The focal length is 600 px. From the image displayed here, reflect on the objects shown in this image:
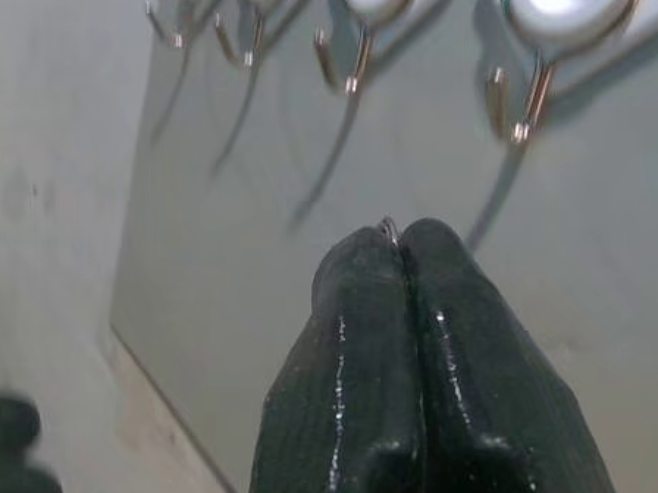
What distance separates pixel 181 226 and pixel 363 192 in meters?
0.122

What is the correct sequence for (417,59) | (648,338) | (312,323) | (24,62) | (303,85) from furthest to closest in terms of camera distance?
1. (24,62)
2. (303,85)
3. (417,59)
4. (648,338)
5. (312,323)

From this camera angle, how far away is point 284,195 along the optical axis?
210 mm

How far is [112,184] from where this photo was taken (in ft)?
1.123

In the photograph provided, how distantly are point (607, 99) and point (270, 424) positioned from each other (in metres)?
0.099

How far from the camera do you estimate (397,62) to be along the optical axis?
0.549 feet

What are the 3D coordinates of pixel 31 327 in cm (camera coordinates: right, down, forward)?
(-23.2, 6.3, 47.7)

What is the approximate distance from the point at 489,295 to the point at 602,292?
6.1 cm

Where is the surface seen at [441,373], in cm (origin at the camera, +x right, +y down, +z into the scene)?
(1.2, 1.3, 6.3)

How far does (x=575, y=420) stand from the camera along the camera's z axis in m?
0.062

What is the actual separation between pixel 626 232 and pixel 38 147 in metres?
0.452

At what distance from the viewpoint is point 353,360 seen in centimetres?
6.3

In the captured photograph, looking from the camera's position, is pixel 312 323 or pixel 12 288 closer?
pixel 312 323

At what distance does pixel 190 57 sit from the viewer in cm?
26.6

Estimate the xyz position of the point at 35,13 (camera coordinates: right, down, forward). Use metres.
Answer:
(-0.229, -0.183, 0.465)

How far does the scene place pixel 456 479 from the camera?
60 mm

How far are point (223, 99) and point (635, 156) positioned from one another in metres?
0.169

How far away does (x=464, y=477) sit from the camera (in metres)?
0.059

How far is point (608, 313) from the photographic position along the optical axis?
121 mm

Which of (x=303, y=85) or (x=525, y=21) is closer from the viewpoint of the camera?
(x=525, y=21)

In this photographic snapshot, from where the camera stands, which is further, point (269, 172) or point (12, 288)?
point (12, 288)

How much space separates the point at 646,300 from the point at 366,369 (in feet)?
0.259

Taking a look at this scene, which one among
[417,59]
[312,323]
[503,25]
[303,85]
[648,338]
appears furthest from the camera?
[303,85]
